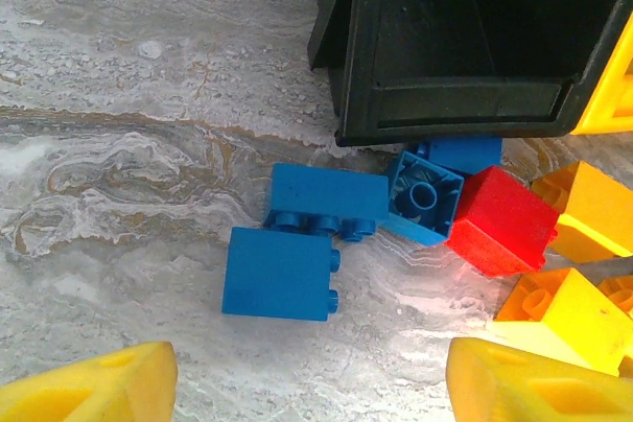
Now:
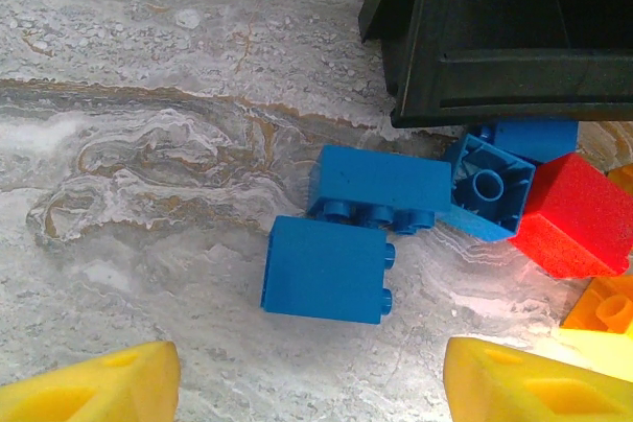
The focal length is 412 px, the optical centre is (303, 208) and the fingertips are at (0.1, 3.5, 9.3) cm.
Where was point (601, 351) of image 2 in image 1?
[527, 339]
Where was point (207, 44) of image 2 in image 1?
[168, 72]
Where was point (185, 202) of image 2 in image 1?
[150, 217]
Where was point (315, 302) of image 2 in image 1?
[269, 303]
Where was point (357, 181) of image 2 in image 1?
[305, 194]
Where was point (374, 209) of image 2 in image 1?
[321, 219]
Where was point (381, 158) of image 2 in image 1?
[327, 173]
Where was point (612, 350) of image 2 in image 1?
[535, 337]
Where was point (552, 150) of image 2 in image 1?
[479, 164]
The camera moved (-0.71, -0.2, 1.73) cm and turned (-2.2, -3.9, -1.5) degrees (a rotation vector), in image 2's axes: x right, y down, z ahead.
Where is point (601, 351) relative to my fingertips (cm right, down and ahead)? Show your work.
In image 1: (527, 339)
Lens distortion: small
Corrected for the turn = (527, 339) rotated by (2.2, 3.9, 1.5) degrees = (558, 333)
Parallax in x = 558 - 601 = -43 px
Pixels from centre = 558 - 303 = 255 px
Depth = (focal length × move right - pixels from centre × move ahead) / parallax = (412 × (-0.71) - 255 × 1.73) / (-43) = (-292.52 - 441.15) / (-43) = -733.67 / (-43) = 17.1 cm
Right of the camera ≈ 12.6 cm
Down from the camera ≈ 6.0 cm
From the fingertips = (right, down, depth) - fingertips = (12.6, 6.0, 17.1) - (0.1, 3.5, 9.3) = (12.5, 2.5, 7.8) cm
Between the fingers? no
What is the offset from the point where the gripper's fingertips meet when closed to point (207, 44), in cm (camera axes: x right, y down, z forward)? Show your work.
In image 1: (168, 72)
Lens distortion: small
Corrected for the turn = (168, 72) rotated by (2.2, 3.9, 1.5) degrees = (201, 54)
Parallax in y = 54 - 44 = 10 px
Pixels from centre = 54 - 208 = -154 px
Depth = (focal length × move down - pixels from centre × move ahead) / parallax = (412 × (-0.2) - (-154) × 1.73) / 10 = (-82.4 - (-266.42)) / 10 = 184.02 / 10 = 18.4 cm
Right of the camera = (x - centre x) × depth / focal length = (207 - 303) × 18.4 / 412 = -4.3 cm
Down from the camera = (y - centre y) × depth / focal length = (44 - 208) × 18.4 / 412 = -7.3 cm
From the fingertips = (right, down, depth) - fingertips = (-4.3, -7.3, 18.4) - (0.1, 3.5, 9.3) = (-4.4, -10.8, 9.1) cm
Between the fingers? no
